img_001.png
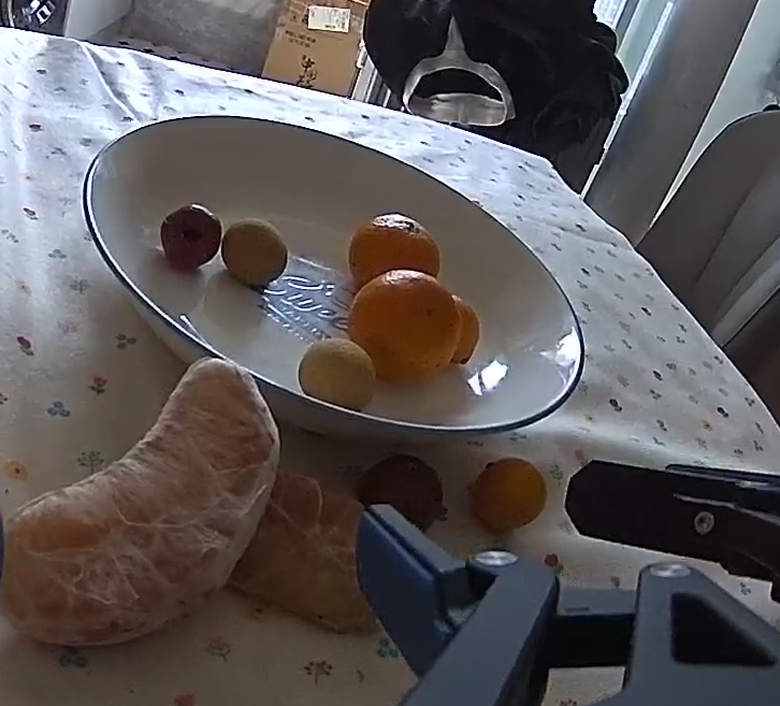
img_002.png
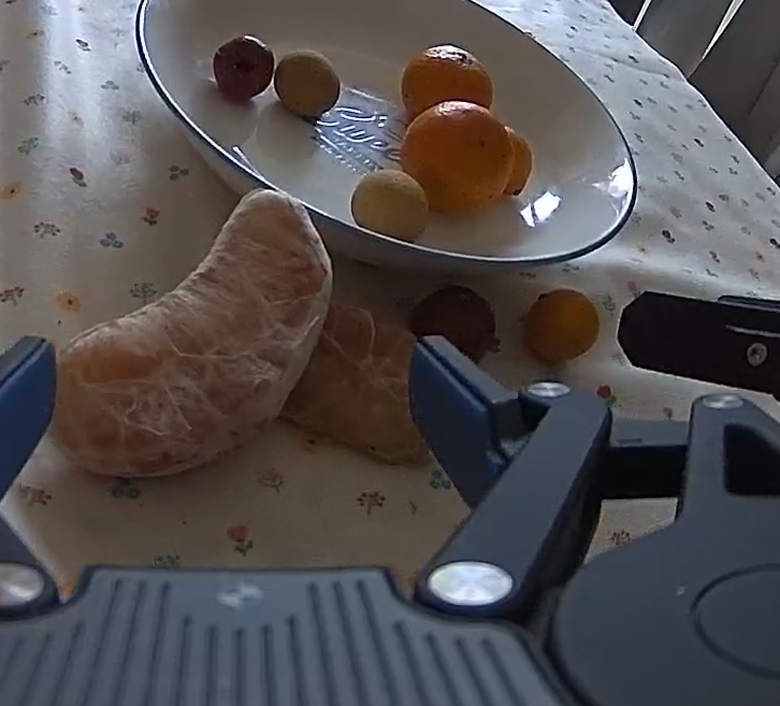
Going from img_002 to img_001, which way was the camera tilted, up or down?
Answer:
Up.
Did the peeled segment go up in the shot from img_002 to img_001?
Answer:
No.
